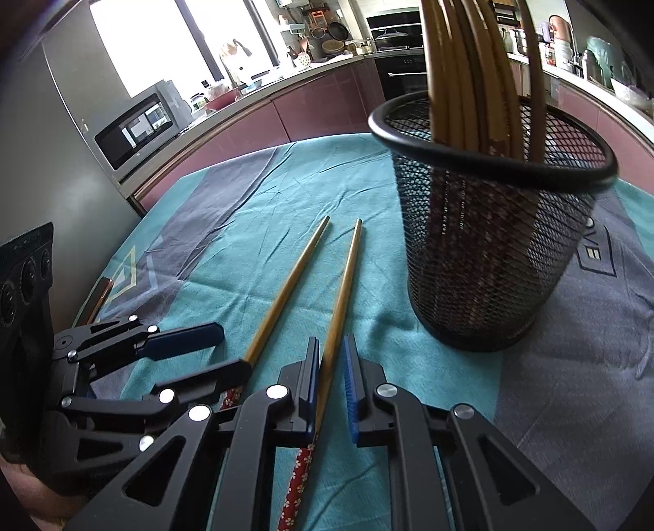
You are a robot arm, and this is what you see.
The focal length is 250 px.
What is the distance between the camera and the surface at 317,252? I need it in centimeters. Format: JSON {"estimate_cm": 17.3}
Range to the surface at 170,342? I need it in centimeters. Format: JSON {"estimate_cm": 12.8}
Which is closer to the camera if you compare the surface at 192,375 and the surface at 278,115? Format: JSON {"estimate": "surface at 192,375"}
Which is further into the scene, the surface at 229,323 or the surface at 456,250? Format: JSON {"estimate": "surface at 229,323"}
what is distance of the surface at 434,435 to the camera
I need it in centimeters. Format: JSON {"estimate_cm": 6.0}
